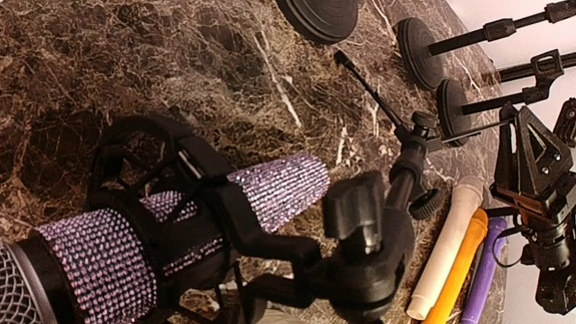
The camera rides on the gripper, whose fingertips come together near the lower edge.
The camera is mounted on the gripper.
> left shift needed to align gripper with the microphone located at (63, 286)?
Yes.
